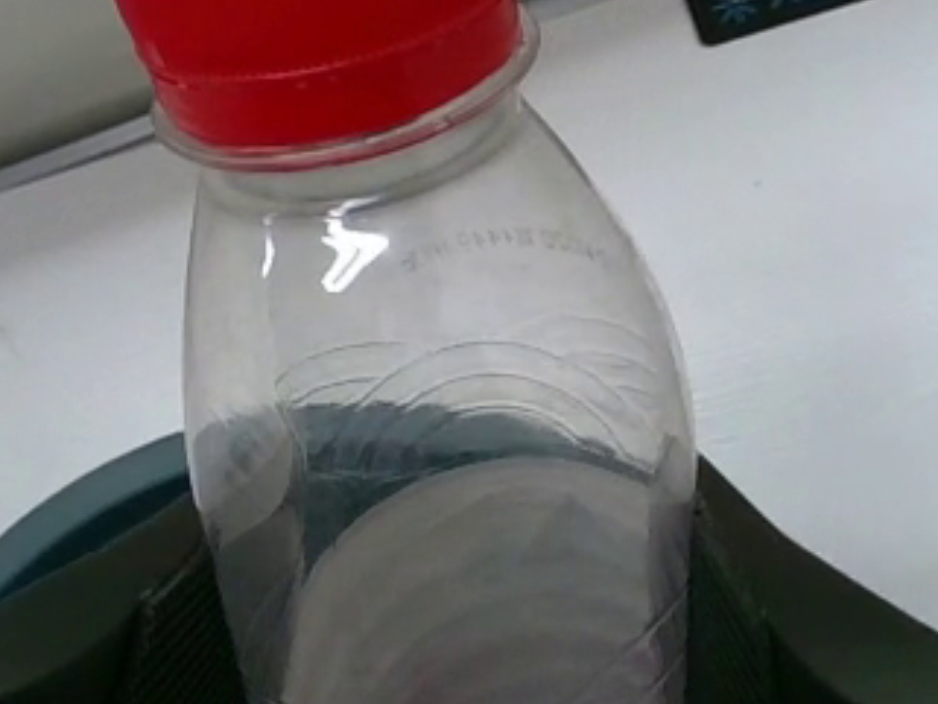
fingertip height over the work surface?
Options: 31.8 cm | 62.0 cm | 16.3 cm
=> 31.8 cm
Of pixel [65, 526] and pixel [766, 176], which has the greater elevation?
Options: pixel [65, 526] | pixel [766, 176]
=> pixel [65, 526]
